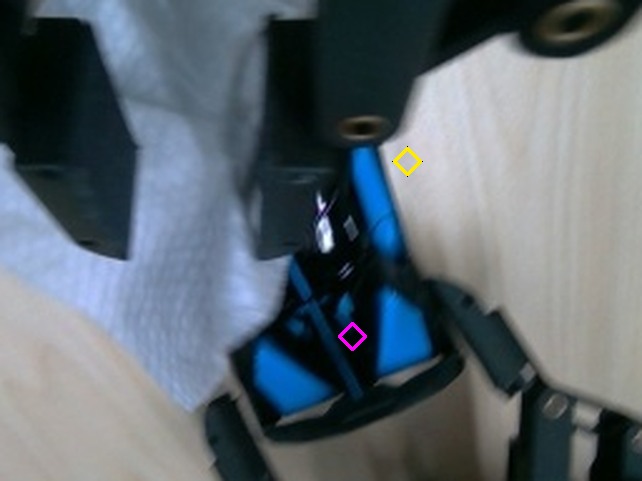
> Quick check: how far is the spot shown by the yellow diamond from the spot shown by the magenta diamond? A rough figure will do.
6 cm.
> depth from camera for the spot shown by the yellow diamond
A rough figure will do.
17 cm.
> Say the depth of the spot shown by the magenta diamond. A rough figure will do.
16 cm.
